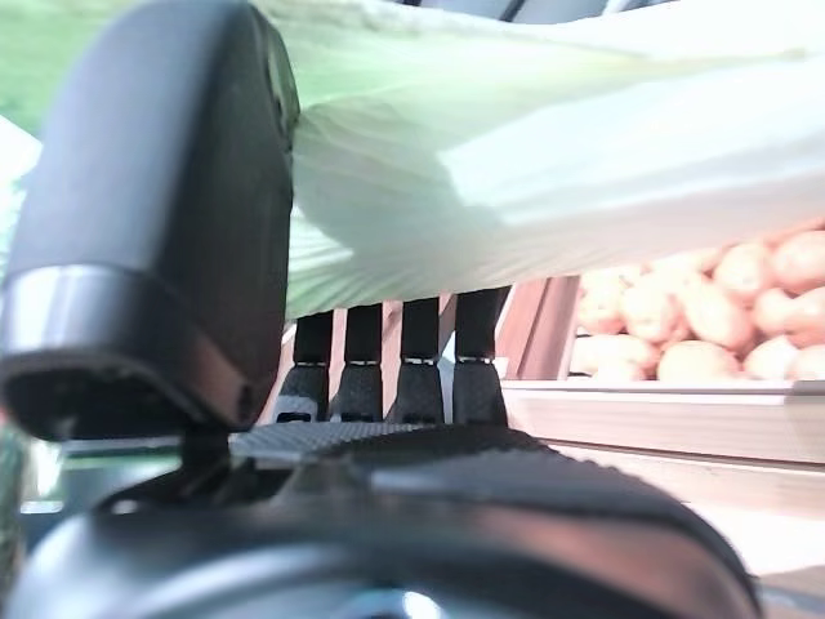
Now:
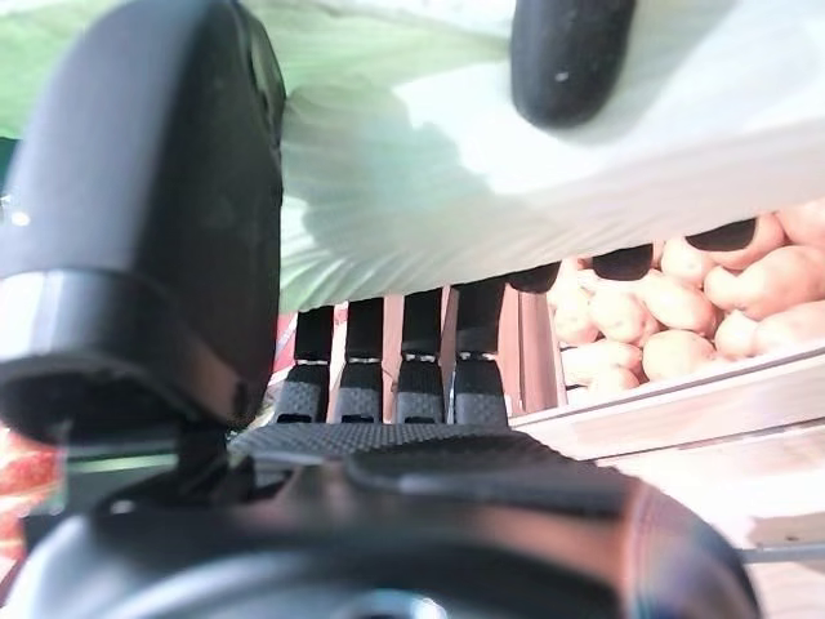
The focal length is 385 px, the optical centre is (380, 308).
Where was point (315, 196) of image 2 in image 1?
moved
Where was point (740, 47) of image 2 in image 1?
out of view
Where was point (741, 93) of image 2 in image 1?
out of view
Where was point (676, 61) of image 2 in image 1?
out of view
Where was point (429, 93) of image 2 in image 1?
out of view
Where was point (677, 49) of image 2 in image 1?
out of view
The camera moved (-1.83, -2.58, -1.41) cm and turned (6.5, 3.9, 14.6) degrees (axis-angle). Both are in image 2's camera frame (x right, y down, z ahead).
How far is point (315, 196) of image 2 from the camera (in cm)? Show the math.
Match in image 1: it moved, so can't triangulate
Depth by eye ≈ 9.7 cm
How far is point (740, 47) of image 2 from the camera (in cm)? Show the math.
Match in image 1: out of view, so can't triangulate
Depth by eye ≈ 7.7 cm
